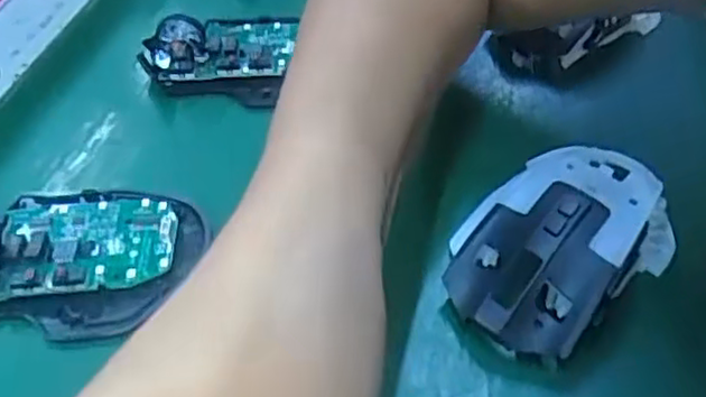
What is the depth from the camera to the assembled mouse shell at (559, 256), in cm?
30.6
